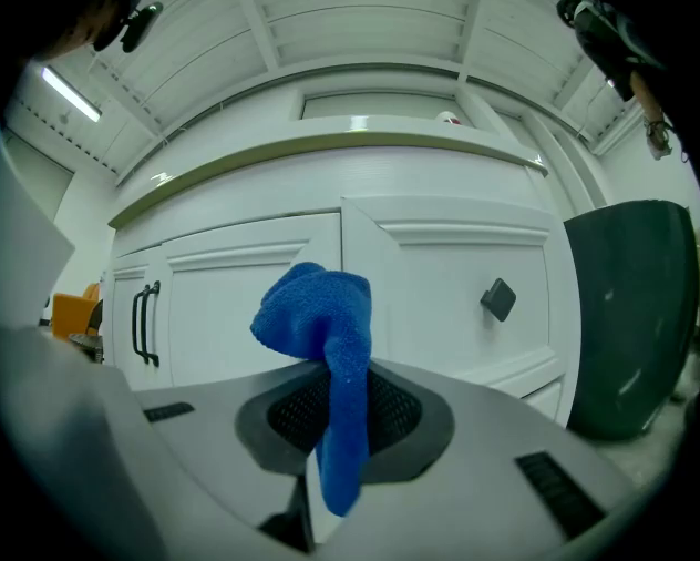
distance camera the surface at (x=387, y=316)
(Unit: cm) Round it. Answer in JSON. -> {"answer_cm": 14}
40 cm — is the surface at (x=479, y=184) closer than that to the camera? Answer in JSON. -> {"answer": true}
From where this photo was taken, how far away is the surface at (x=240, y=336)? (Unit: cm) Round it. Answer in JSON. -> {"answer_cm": 15}
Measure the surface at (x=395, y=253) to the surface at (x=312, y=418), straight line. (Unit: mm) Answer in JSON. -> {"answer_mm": 136}
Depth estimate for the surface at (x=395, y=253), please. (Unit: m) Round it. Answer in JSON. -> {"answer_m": 0.14}
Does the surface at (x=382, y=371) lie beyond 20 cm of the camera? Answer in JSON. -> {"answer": false}
